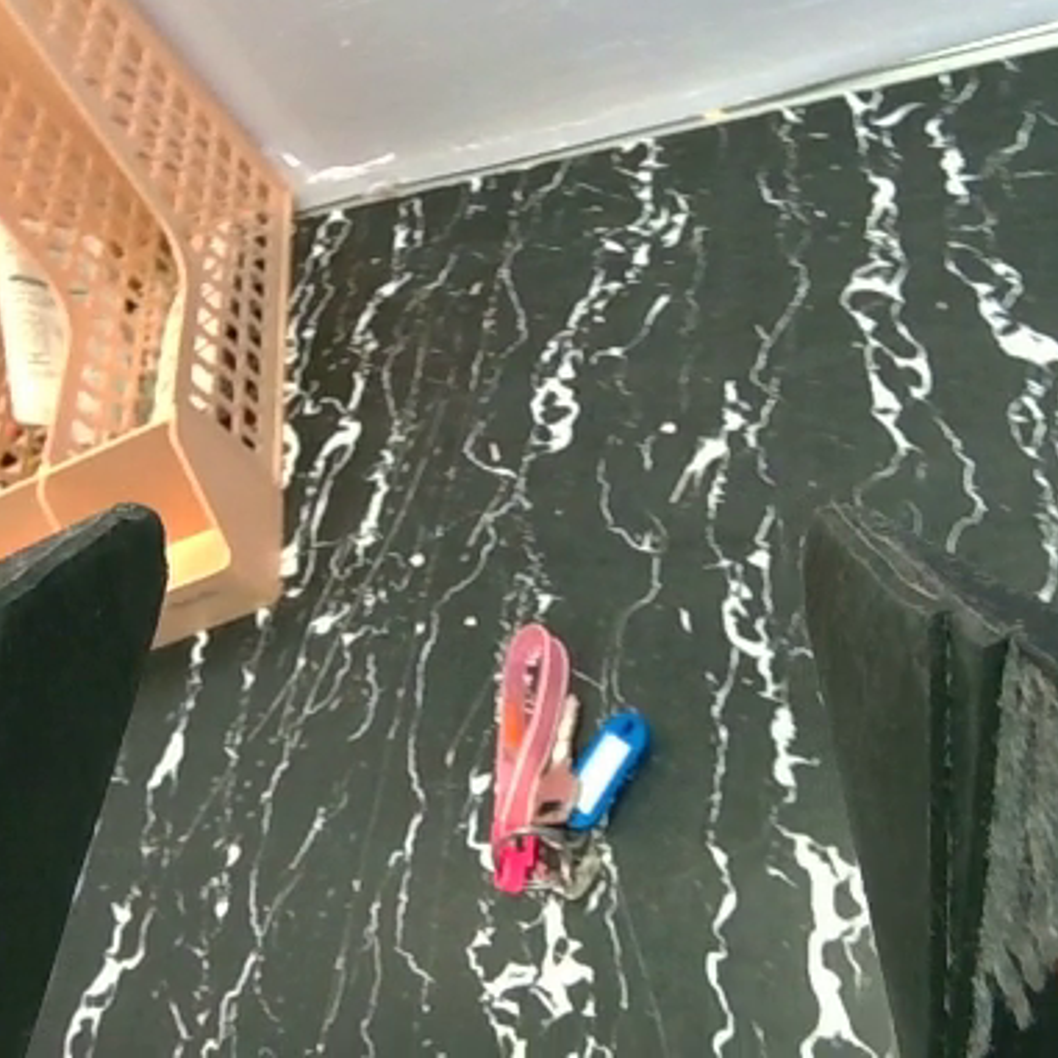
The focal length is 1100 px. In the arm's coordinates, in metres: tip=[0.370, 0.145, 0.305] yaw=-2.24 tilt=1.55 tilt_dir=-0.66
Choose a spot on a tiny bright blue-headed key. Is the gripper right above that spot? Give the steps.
Tiny bright blue-headed key: pixel (609, 767)
Spot straight below the gripper: (907, 942)
Error right in the picture ≈ -0.094 m
Error up in the picture ≈ 0.069 m
Picture right, in the arm's axes = (cos(yaw), sin(yaw)) = (cos(-2.24), sin(-2.24)) = (-0.620, -0.784)
Picture up, in the arm's axes = (-sin(yaw), cos(yaw)) = (0.784, -0.620)
Move = error right × picture right + error up × picture up = -0.094 × (-0.620, -0.784) + 0.069 × (0.784, -0.620) = (0.112, 0.031) m
Goal = tip + move = (0.370, 0.145) + (0.112, 0.031) = (0.482, 0.176) m
Length of the move = √(0.112² + 0.031²) = 0.116 m
Lined up (within 0.02 m)? 0.116 ≥ 0.02, so no
